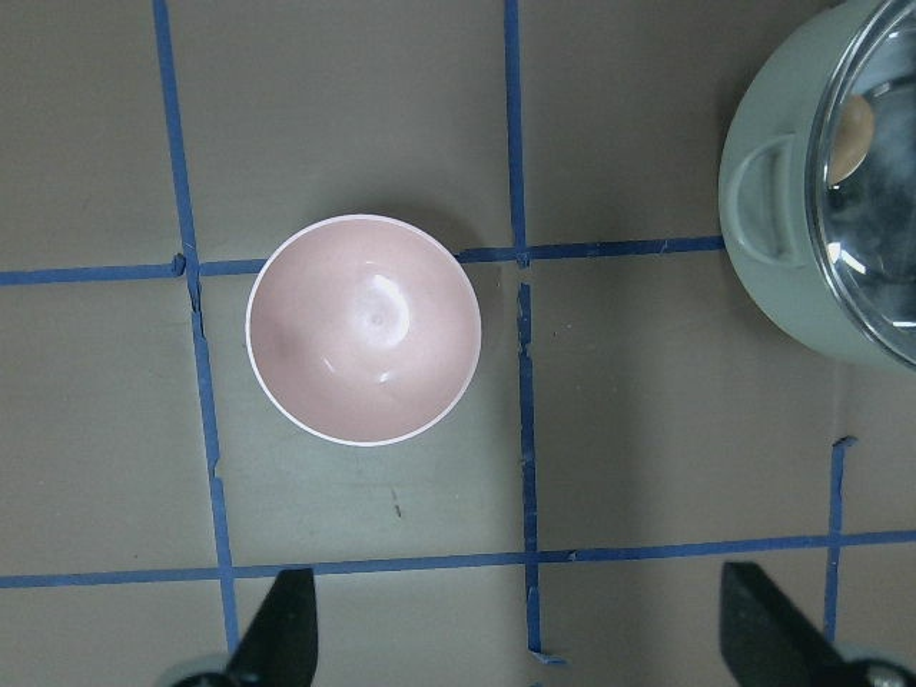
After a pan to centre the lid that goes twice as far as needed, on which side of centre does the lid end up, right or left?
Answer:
left
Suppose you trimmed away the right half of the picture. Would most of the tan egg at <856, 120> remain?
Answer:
no
